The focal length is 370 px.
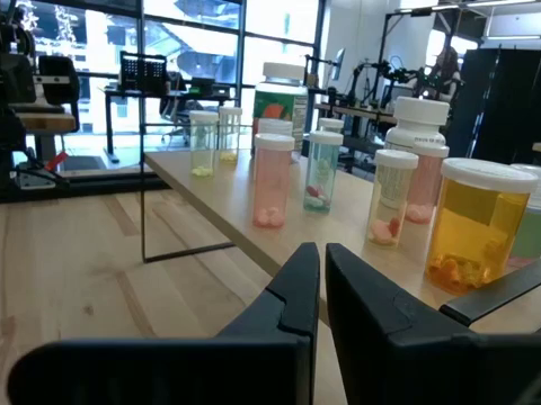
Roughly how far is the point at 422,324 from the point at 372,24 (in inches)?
204.06

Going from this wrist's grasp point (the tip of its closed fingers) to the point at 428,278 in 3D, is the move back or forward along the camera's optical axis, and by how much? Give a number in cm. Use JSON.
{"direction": "forward", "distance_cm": 9.2}

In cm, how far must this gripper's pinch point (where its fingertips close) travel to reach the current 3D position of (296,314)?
4.5

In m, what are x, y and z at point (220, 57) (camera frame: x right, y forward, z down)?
(-0.592, 4.396, -1.726)

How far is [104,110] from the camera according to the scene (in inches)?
153.72

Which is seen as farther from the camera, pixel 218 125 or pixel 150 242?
pixel 150 242

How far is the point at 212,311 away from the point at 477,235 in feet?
0.963

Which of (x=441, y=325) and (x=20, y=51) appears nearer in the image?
(x=441, y=325)

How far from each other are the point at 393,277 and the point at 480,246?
48mm

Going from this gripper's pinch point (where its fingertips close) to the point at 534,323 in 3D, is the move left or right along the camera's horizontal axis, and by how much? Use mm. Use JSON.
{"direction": "right", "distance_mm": 109}

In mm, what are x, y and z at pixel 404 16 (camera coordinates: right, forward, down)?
(1704, 4530, -2379)

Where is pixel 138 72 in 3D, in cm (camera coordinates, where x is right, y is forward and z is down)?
(-137.9, 390.6, -136.3)

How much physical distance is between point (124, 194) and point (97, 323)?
400mm

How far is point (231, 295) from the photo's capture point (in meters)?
0.427

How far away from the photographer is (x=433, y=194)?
0.279m

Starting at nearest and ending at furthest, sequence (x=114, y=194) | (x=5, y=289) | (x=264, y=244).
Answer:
(x=264, y=244) < (x=5, y=289) < (x=114, y=194)

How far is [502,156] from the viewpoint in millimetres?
4332

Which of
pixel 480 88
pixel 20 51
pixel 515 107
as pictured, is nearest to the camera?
pixel 20 51

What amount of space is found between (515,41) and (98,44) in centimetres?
471.9

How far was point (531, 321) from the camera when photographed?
16.7 cm

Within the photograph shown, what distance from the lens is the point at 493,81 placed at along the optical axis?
434.5cm

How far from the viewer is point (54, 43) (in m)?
3.632

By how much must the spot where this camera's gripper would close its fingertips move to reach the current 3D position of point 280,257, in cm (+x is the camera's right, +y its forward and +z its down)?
(-1.2, 10.4, 1.4)

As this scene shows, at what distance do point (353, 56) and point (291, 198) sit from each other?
15.679 feet

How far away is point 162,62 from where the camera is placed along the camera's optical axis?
13.183ft

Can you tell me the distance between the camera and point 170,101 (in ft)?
14.179
